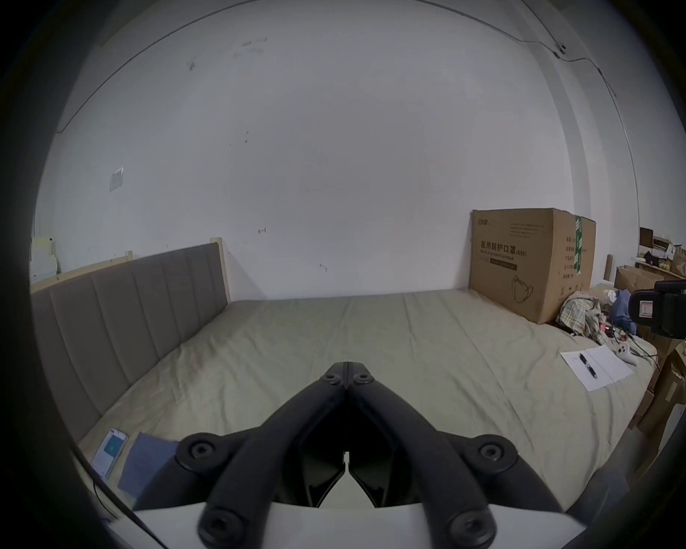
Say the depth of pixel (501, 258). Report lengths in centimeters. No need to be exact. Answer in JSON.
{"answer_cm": 90}
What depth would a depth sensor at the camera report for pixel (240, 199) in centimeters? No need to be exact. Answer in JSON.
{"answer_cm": 105}
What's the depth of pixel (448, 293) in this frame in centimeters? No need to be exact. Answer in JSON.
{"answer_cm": 111}
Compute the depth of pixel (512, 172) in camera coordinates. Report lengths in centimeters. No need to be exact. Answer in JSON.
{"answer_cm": 102}
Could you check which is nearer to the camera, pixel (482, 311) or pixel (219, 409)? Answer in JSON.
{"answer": "pixel (219, 409)"}
